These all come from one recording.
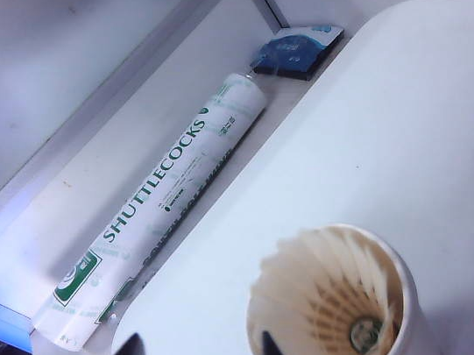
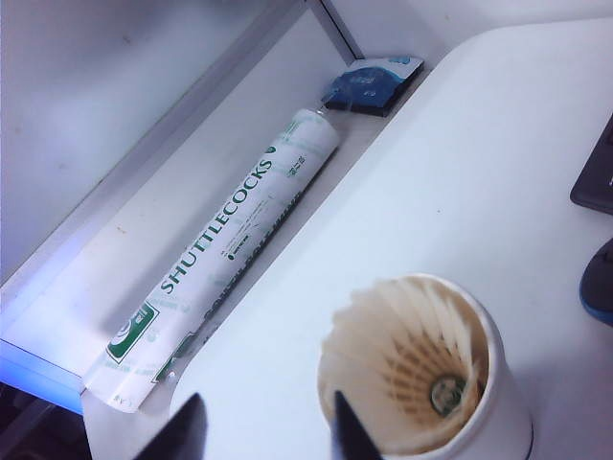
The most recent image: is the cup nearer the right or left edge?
Right
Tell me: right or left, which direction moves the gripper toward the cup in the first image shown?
Right
